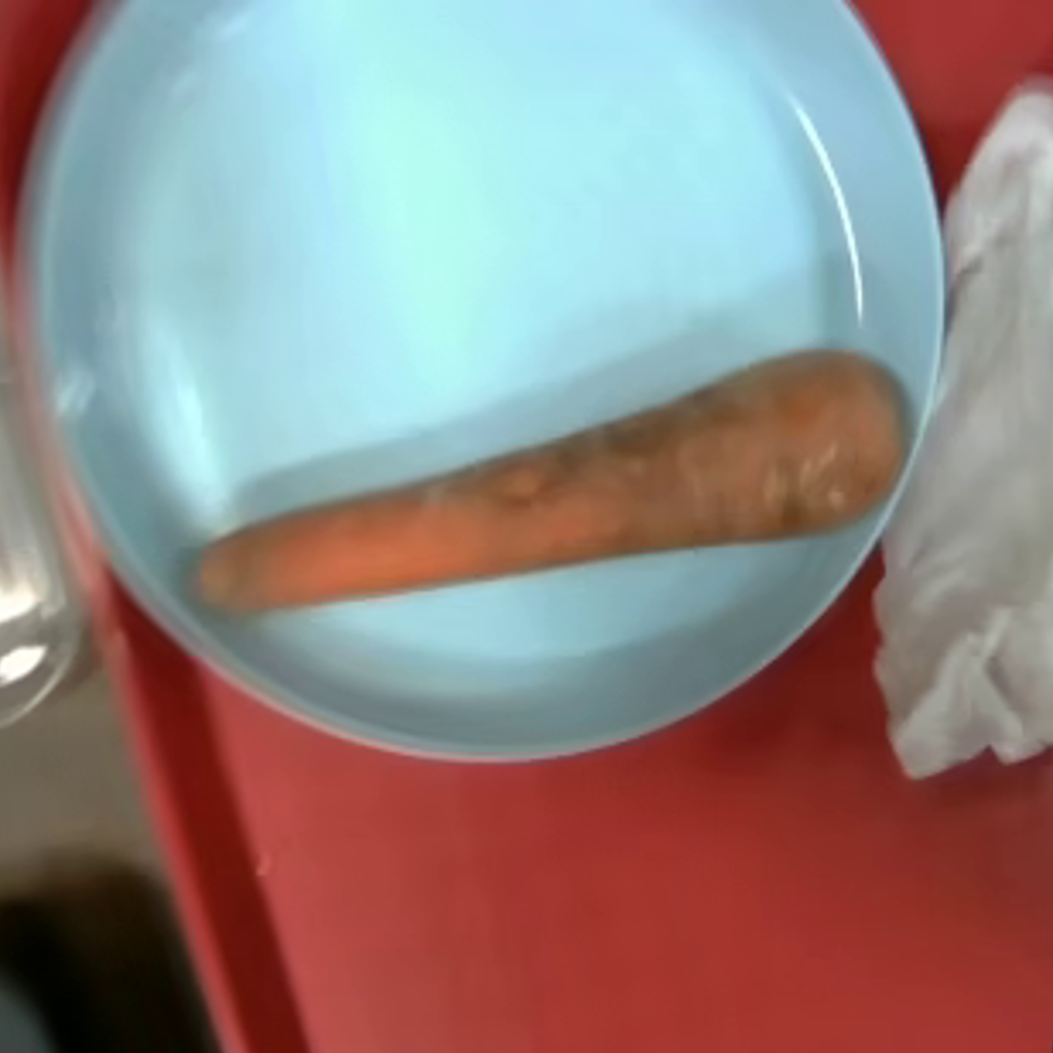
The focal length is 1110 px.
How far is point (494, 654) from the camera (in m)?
0.25
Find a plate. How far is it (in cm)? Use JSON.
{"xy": [429, 223], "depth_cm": 23.7}
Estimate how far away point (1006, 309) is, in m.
0.23
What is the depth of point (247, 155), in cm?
23.1
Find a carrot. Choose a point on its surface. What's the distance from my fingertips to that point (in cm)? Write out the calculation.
Where the fingertips would meet: pixel (521, 1011), depth ≈ 9.5 cm
Carrot: pixel (760, 459), depth ≈ 21.6 cm
Ahead = object depth - fingertip depth = 21.6 - 9.5 = 12.1 cm
Right of the fingertips ≈ 4.5 cm
Down from the fingertips ≈ -6.5 cm
Straight-line distance = sqrt(ahead^2 + right^2 + down^2) = sqrt(12.1^2 + 4.5^2 + (-6.5)^2) = 14.5 cm
